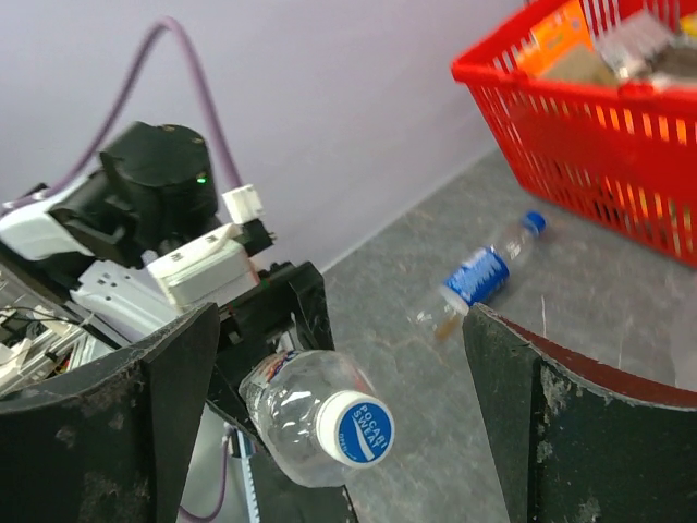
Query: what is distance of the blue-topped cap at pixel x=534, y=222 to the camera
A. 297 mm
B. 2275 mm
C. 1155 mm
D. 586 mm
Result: D
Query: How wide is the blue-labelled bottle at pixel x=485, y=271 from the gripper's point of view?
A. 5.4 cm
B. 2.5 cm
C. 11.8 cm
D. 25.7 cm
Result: A
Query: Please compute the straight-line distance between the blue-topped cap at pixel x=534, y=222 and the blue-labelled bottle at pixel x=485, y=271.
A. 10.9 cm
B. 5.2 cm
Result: A
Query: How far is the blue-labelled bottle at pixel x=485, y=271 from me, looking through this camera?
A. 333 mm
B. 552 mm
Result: B
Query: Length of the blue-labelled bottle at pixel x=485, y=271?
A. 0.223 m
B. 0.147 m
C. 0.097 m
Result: A
